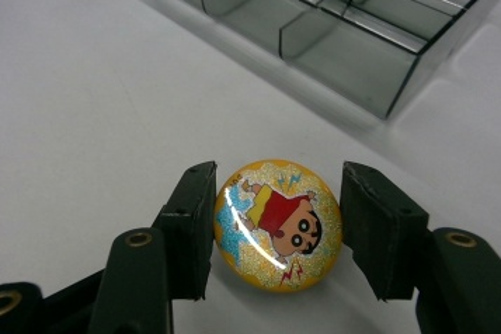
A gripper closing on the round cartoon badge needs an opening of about 0.036 m.
